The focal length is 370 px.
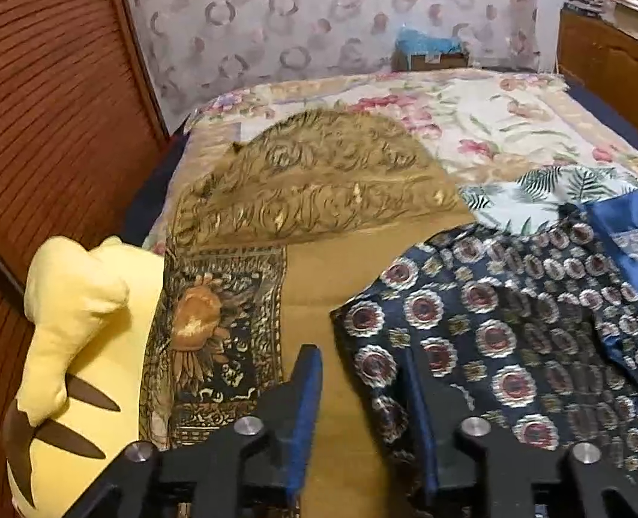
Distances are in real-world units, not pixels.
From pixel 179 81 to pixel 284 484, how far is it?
2119mm

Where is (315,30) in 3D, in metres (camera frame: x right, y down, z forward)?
(-0.046, -1.164, 1.636)

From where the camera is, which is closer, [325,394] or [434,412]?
[434,412]

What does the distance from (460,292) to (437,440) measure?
0.274ft

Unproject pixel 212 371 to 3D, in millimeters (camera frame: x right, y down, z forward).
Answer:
(-44, 45, 142)

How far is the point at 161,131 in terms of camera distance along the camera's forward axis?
1.030 m

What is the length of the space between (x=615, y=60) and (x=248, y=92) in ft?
5.794

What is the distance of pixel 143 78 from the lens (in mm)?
893

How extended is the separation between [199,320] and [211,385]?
3.0 centimetres

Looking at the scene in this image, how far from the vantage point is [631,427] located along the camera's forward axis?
0.114 meters

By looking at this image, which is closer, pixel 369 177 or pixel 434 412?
pixel 434 412

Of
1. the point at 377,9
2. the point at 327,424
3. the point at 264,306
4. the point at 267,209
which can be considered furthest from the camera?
the point at 377,9

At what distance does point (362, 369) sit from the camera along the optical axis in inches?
4.93

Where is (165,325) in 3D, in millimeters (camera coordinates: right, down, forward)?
(-75, 31, 167)

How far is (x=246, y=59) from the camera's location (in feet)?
5.629

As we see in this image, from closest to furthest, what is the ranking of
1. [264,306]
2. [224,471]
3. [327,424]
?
[224,471]
[327,424]
[264,306]

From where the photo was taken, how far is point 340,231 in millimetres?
186

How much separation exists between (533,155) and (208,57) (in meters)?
1.656

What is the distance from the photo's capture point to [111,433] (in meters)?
0.293

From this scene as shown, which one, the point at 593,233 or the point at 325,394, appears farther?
the point at 593,233

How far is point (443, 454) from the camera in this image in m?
0.067

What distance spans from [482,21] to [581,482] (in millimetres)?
2176

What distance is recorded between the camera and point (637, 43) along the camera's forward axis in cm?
101.1
